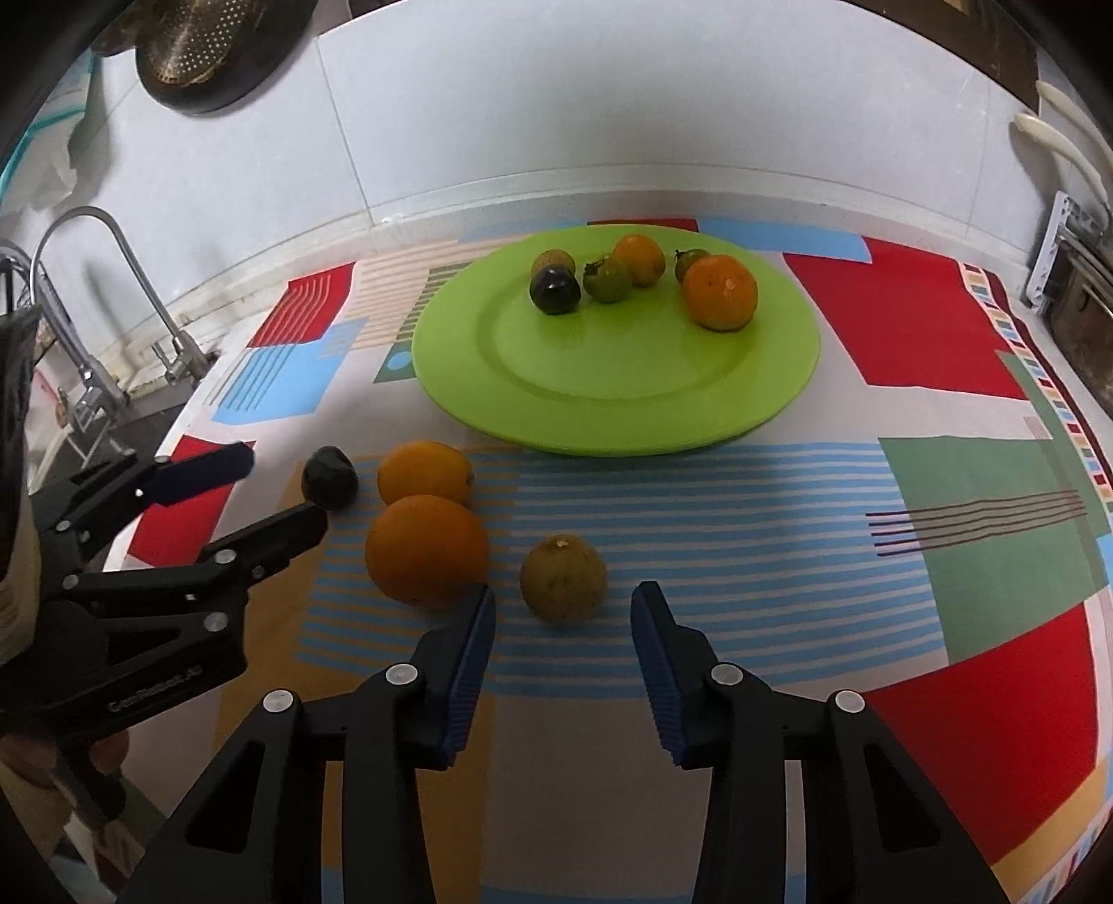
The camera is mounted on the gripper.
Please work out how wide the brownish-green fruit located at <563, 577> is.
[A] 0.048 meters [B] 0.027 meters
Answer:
B
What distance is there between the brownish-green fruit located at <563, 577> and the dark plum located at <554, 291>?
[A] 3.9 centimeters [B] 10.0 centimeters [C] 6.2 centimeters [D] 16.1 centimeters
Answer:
D
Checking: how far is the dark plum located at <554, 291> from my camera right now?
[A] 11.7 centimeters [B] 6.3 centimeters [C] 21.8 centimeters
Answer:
C
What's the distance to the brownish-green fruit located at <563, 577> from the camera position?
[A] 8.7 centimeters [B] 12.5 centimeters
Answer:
B
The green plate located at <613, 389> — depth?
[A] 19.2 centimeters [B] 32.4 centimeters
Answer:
A
